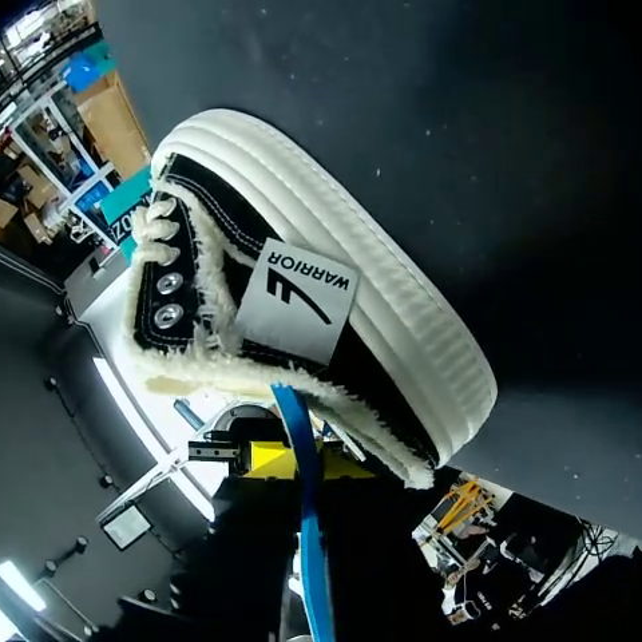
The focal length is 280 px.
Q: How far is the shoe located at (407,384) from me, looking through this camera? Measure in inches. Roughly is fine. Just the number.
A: 4
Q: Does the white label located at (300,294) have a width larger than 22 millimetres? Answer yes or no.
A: yes
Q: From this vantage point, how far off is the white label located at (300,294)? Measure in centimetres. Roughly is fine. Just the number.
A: 10
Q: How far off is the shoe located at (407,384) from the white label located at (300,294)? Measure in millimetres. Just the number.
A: 52
